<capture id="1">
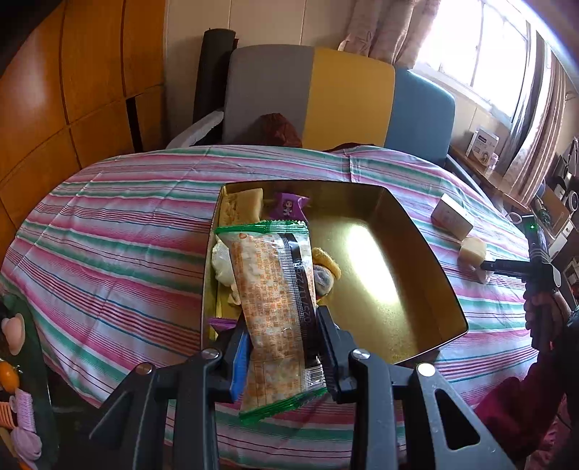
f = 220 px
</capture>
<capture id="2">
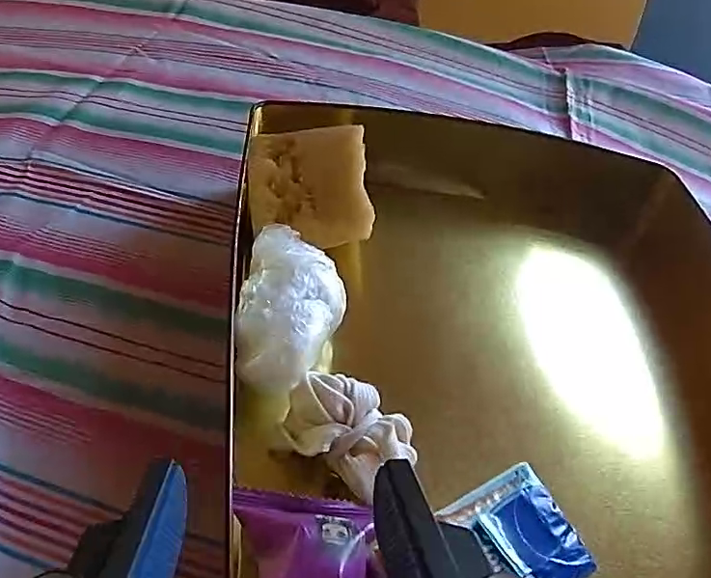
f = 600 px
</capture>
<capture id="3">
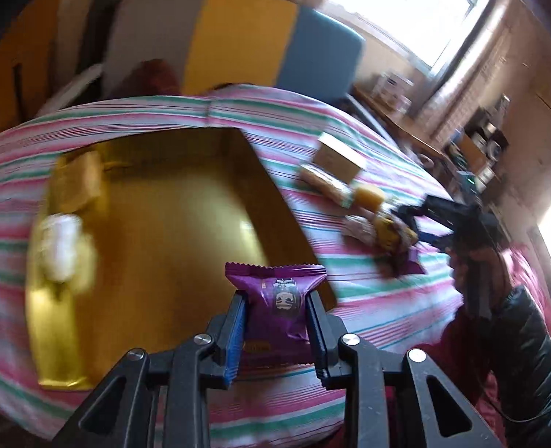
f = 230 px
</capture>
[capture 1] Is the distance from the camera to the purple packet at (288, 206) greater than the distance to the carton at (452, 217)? No.
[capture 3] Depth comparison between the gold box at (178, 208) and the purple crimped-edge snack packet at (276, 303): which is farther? The gold box.
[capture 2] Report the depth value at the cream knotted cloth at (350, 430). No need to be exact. 210 mm.
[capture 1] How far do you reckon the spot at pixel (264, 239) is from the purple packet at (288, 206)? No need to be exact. 194 mm.
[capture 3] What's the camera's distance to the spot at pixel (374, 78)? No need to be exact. 1167 mm.
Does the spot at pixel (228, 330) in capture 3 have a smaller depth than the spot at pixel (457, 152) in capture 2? Yes.
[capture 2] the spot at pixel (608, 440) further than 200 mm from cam Yes.
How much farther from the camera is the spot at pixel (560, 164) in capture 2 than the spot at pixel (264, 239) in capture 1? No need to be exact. 227 mm.
